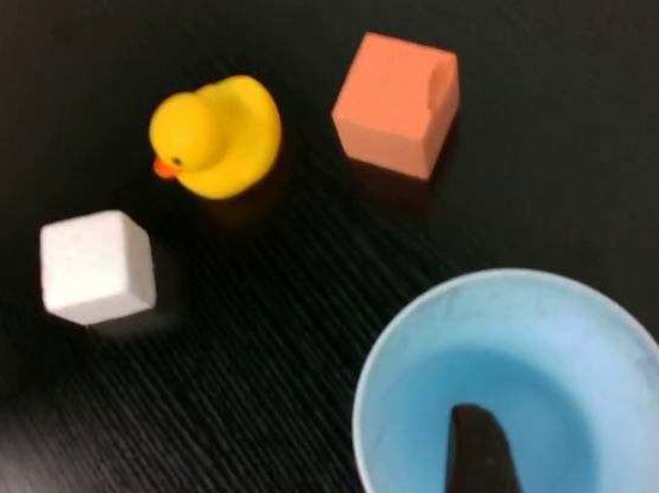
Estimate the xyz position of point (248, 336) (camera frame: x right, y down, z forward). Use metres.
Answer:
(-0.034, 0.039, 0.306)

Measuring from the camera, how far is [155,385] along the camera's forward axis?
12.10 inches

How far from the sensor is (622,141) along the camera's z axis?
30.5cm

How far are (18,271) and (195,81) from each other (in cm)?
12.2

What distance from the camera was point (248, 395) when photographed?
0.980ft

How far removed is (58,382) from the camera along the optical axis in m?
0.317

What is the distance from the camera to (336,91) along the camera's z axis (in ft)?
1.102

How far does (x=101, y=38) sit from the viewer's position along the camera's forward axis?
370 mm

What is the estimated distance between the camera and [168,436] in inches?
11.80

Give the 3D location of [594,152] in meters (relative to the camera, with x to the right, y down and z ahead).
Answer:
(0.111, -0.039, 0.306)

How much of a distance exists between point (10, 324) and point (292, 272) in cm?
13.3

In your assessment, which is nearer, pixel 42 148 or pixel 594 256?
pixel 594 256

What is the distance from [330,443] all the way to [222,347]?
6.1 cm

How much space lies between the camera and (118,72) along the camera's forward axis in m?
0.361

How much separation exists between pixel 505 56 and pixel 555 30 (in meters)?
0.025

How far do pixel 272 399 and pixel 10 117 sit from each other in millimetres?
198

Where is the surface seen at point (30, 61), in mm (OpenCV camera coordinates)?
(-153, -95, 373)

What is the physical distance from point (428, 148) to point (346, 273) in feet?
0.204

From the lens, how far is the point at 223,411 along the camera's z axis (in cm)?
29.9
